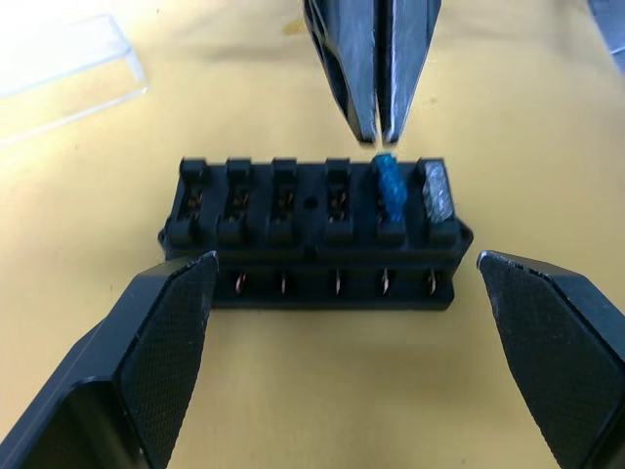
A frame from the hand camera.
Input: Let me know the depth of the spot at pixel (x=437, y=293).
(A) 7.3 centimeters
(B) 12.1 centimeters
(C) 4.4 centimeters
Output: B
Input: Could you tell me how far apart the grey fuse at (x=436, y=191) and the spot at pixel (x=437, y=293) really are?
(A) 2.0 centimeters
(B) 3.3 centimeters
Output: B
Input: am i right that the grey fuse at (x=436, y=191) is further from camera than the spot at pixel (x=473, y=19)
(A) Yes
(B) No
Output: B
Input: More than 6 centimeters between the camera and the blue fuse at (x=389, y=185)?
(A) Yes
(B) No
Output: A
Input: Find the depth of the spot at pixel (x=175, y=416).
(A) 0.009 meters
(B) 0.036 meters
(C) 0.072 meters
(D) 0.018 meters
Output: C
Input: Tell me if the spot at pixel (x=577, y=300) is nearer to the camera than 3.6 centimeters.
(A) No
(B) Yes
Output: A
